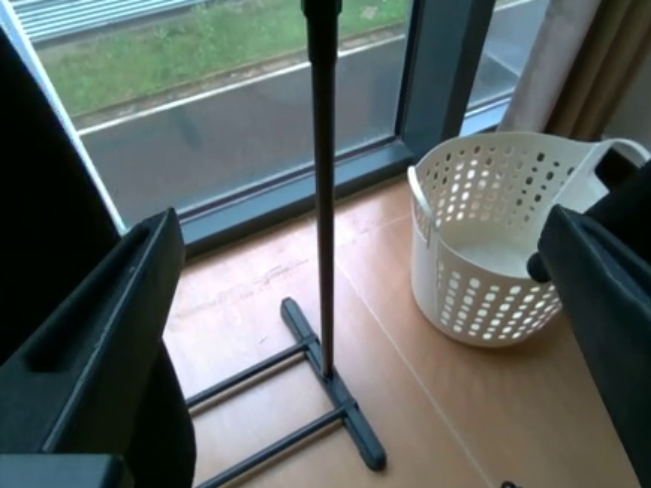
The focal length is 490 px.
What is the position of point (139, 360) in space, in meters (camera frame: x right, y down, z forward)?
(-0.065, 0.041, 0.171)

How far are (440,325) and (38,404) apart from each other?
3.285 ft

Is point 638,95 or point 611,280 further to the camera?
point 638,95

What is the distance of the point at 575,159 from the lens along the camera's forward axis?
40.99 inches

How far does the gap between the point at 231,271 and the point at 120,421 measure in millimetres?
980

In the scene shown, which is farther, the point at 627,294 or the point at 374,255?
the point at 374,255

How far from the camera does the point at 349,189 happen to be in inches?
50.32

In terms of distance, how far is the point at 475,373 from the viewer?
1070 mm

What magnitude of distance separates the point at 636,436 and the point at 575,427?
1.035 metres

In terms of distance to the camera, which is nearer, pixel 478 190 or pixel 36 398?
pixel 36 398

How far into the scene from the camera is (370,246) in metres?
1.212

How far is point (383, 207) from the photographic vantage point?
1.279 meters

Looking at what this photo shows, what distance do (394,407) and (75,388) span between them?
0.962 meters

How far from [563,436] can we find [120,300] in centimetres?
110.0

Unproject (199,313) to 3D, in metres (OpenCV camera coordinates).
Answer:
(-0.273, 0.151, 1.057)

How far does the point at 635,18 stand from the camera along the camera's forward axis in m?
1.031

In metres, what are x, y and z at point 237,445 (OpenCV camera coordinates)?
(-0.172, 0.391, 0.941)

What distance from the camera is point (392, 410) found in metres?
1.015

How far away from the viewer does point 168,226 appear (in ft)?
0.702

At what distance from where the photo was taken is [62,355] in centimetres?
14.6

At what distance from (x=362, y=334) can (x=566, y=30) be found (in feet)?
2.558
